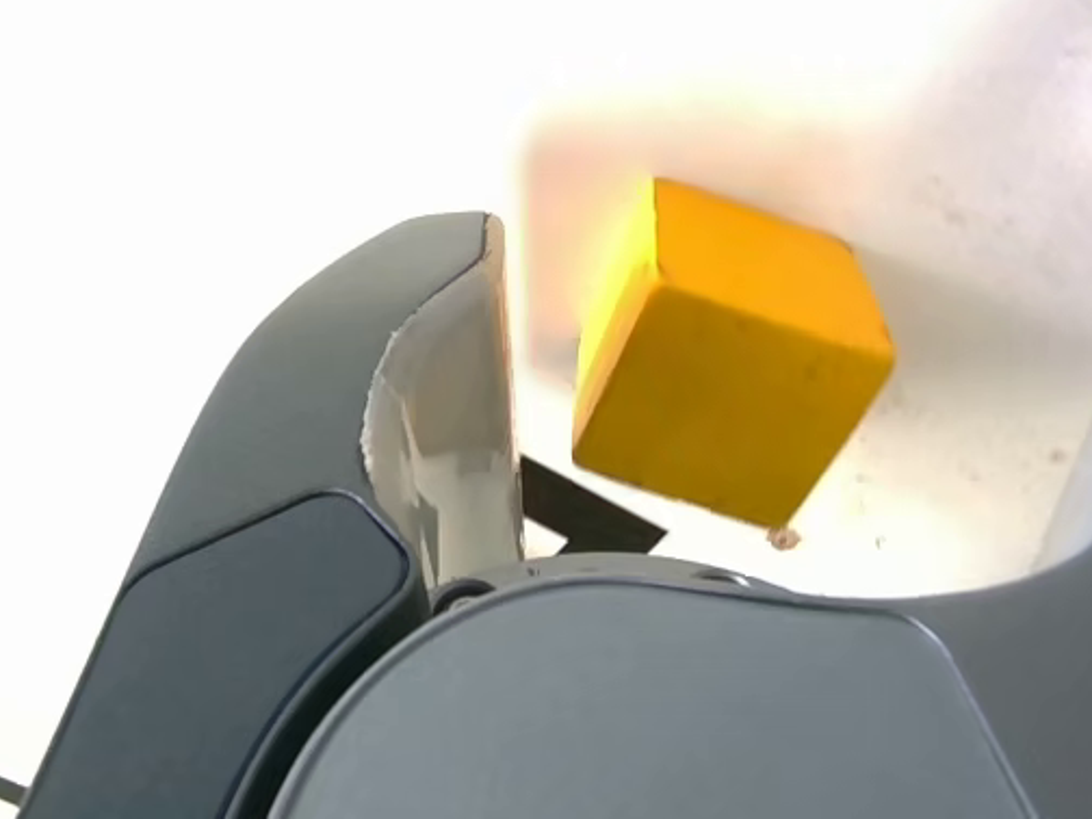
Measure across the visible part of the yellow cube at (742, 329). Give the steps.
Real size: about 5.3 cm
Endpoints: (683, 498), (781, 222)
Apparent size = sqrt((781 - 683)^2 + (498 - 222)^2) = 293 px
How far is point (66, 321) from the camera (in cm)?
20.1
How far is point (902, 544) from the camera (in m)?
0.197
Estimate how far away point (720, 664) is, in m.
0.054
